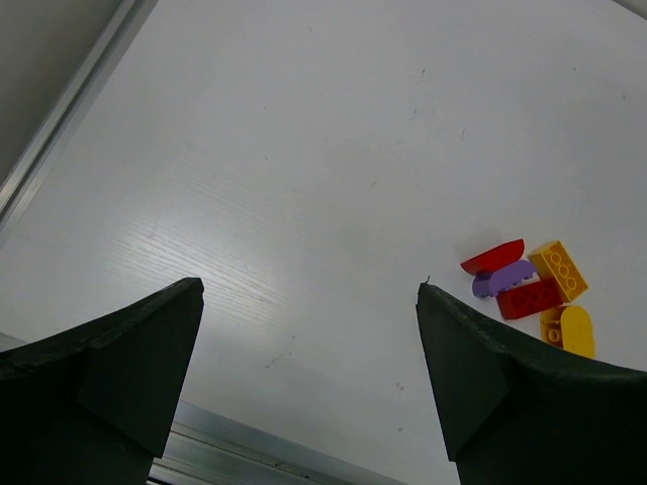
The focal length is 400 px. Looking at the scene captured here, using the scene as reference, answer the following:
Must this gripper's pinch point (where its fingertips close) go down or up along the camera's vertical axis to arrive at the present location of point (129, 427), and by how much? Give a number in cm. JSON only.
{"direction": "down", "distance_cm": 2.8}

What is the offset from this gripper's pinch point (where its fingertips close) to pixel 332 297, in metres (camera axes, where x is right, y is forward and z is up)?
(0.015, 0.246, -0.035)

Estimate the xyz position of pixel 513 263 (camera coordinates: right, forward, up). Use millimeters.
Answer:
(198, 412, -18)

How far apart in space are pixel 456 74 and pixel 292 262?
0.307 meters

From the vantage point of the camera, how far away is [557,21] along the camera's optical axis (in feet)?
1.742

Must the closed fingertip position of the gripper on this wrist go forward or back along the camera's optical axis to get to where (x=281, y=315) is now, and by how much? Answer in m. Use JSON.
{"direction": "forward", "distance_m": 0.233}

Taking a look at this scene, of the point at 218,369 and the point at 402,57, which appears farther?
the point at 402,57

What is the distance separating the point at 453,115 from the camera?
1.531 feet

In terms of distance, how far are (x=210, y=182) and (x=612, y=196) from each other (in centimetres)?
48.7

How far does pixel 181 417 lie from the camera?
1.146ft

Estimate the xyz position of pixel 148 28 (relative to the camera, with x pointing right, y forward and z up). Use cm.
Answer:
(-18.1, 40.6, 22.5)

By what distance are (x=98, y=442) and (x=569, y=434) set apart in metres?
0.088

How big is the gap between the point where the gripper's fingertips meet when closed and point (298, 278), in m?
0.244

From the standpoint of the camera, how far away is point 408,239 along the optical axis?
16.73 inches

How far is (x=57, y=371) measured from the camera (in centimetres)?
6.9

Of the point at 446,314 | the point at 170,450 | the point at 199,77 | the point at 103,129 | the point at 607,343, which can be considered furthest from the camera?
the point at 607,343

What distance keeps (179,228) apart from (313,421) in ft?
0.727

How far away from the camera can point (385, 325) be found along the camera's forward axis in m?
0.402

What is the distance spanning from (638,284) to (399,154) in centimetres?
33.8

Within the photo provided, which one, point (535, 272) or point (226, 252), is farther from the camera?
point (535, 272)

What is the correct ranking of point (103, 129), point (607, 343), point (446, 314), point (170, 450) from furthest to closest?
point (607, 343) → point (103, 129) → point (170, 450) → point (446, 314)

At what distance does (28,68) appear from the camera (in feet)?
1.209

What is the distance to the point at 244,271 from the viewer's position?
0.382 meters

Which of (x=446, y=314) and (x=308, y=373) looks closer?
(x=446, y=314)

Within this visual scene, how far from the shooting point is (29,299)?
33.9 cm

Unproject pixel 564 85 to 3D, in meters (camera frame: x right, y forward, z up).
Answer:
(0.315, 0.513, 0.210)

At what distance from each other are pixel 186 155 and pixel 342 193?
0.161m
